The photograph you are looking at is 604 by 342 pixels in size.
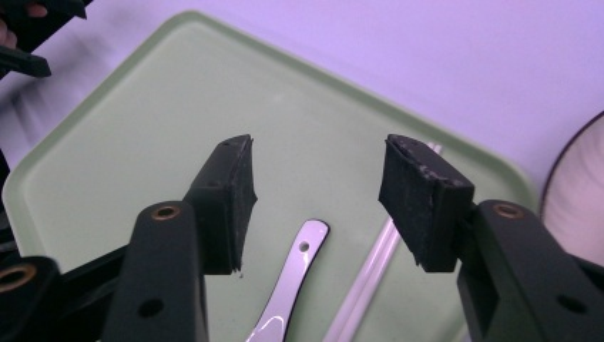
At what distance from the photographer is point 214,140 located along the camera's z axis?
0.828ft

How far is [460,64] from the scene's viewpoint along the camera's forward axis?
0.701 ft

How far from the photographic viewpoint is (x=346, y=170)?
203 millimetres

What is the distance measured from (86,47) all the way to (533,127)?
0.50m

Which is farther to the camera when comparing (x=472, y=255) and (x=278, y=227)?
(x=278, y=227)

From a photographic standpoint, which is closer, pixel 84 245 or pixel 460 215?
pixel 460 215

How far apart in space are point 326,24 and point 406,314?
0.776 ft

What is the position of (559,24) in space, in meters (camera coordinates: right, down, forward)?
(0.170, -0.096, 0.203)

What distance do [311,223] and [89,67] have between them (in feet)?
1.20

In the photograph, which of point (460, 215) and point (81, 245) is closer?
point (460, 215)

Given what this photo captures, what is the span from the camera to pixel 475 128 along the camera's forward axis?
191 mm

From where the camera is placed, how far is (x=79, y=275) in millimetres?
65

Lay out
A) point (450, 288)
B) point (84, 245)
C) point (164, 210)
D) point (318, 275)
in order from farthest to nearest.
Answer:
point (84, 245), point (318, 275), point (450, 288), point (164, 210)

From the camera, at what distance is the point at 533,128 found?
0.18 m

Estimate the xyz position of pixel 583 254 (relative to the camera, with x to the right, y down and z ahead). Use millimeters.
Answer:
(129, 38, 141)

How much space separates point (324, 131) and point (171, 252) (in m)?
0.17

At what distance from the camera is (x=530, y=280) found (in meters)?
0.06

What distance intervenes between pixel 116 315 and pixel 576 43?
10.62 inches

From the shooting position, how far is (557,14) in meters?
0.21

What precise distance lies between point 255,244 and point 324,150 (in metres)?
0.08

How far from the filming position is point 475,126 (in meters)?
0.19

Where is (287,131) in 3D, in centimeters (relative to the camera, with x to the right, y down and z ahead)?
(-1.1, -2.9, 23.2)

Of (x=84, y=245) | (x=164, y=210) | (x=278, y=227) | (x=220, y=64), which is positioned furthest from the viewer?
(x=220, y=64)
